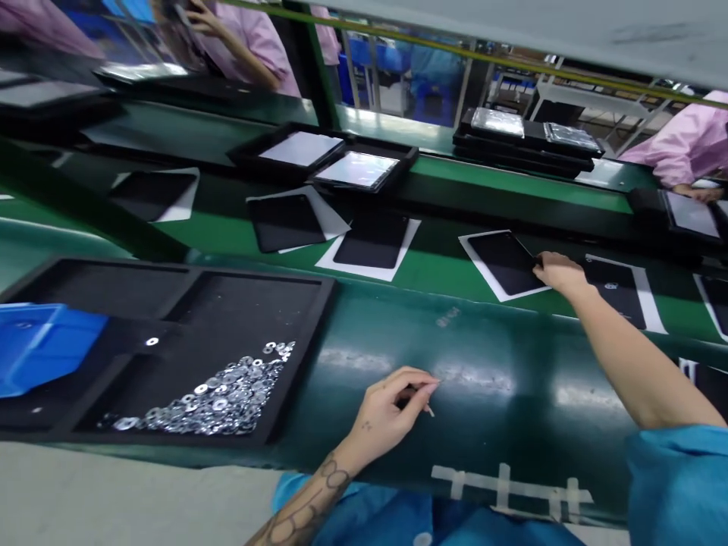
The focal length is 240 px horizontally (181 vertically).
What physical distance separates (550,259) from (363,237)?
40.4 cm

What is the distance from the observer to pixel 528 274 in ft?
1.43

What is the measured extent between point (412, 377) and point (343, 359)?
0.439ft

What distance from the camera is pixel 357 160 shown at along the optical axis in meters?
0.68

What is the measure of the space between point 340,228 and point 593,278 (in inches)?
23.82

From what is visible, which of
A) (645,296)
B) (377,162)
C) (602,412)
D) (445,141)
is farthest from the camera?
(445,141)

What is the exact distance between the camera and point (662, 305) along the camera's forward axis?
34.9 cm

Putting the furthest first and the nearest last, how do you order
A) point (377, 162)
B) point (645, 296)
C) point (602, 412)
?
point (377, 162)
point (645, 296)
point (602, 412)

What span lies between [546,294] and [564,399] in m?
0.25

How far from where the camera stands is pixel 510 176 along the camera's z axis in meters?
0.67

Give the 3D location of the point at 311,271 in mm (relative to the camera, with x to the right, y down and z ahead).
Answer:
(-93, -3, 514)

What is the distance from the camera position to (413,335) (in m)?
0.40

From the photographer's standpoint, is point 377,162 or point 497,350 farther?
point 377,162

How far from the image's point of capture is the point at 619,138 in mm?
1653

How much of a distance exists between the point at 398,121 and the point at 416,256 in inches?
31.67

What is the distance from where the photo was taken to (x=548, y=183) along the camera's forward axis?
24.99 inches

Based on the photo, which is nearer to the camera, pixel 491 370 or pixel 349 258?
pixel 491 370

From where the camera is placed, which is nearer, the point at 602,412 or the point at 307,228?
the point at 602,412

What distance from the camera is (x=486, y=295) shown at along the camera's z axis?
42.7cm

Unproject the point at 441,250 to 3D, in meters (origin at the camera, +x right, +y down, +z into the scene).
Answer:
(0.169, -0.067, 0.509)

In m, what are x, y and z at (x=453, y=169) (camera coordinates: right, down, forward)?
(0.272, -0.436, 0.698)

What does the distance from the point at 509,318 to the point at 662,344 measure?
30.8cm

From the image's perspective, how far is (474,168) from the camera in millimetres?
699
